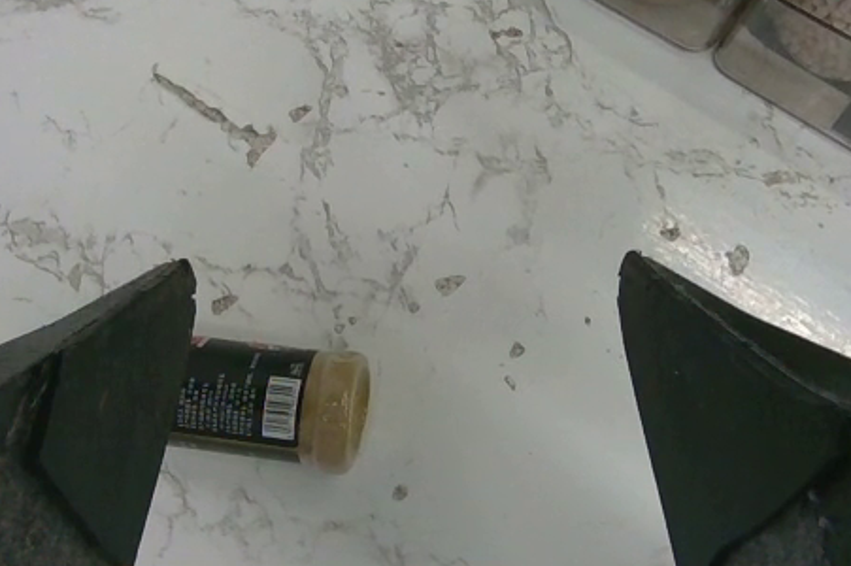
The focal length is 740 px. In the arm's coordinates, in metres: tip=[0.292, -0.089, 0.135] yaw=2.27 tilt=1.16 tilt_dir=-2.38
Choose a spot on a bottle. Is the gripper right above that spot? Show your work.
Bottle: pixel (253, 399)
Going straight down, the gripper lands at: (458, 331)
Offset right in the image ≈ -0.062 m
Offset up in the image ≈ -0.024 m
Image right, in the arm's axes = (cos(yaw), sin(yaw)) = (cos(2.27), sin(2.27)) = (-0.644, 0.765)
Image up, in the arm's axes = (-sin(yaw), cos(yaw)) = (-0.765, -0.644)
Move = offset right × image right + offset up × image up = -0.062 × (-0.644, 0.765) + (-0.024) × (-0.765, -0.644) = (0.058, -0.032) m
New position = tip + move = (0.292, -0.089) + (0.058, -0.032) = (0.350, -0.121) m
Distance to move = √(0.058² + (-0.032)²) = 0.066 m
Lined up (within 0.02 m)? 0.066 ≥ 0.02, so no
